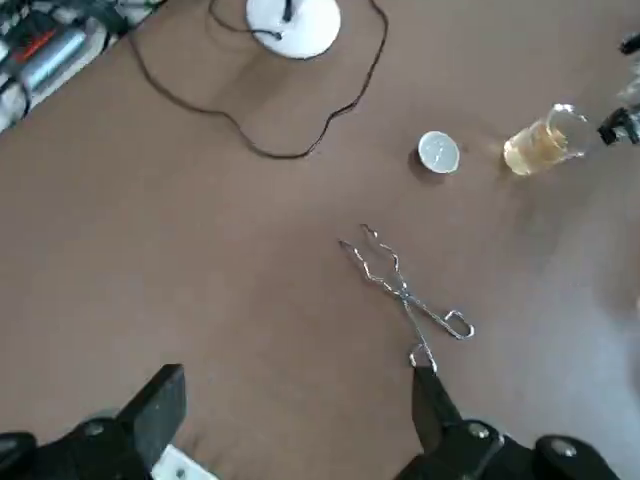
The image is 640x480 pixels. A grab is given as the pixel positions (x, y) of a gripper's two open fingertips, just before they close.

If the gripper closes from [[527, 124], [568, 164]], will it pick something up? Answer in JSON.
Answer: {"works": true}

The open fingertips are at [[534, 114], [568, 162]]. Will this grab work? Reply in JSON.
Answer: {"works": true}

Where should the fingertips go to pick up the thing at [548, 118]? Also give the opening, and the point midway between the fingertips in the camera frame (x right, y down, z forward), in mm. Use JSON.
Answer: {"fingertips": [[534, 114], [563, 166]], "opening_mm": 90, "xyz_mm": [346, -160, 587]}

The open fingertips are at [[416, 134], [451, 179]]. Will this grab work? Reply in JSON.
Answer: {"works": true}

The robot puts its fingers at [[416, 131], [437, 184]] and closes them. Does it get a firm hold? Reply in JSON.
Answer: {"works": true}

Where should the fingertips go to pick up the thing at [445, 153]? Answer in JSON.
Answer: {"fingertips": [[416, 133], [451, 180]]}

